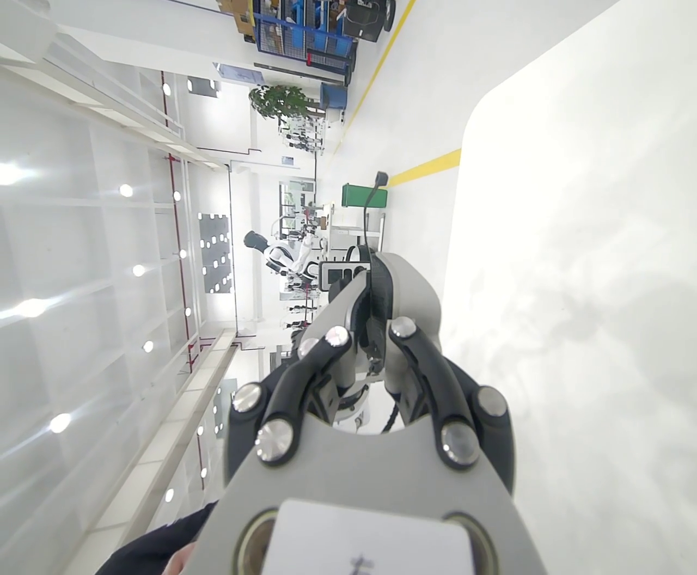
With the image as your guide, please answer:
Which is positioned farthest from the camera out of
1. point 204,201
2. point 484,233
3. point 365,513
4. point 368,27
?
point 204,201

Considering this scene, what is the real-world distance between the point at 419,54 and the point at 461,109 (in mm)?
979

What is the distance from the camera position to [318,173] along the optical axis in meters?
6.491

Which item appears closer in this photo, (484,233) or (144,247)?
(484,233)

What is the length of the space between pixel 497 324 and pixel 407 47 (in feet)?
9.375

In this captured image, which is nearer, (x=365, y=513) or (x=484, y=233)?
(x=365, y=513)

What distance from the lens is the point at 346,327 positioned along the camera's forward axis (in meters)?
0.093

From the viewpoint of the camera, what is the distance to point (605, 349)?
20.0cm

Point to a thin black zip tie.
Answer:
[366,217]

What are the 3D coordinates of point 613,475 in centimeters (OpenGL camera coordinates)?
(19.4, -16.4, -19.1)

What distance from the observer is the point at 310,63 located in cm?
411.1

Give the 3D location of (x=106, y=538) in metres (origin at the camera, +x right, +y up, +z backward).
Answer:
(-4.162, -4.271, -3.737)

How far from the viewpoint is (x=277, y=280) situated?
7.017 metres

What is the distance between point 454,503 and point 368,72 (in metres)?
4.348

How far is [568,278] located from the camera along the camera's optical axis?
230 mm

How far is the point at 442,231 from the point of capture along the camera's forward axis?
1.623 metres

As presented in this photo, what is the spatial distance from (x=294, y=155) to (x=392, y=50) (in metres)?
4.622

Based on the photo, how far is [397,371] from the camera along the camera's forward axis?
0.295 ft
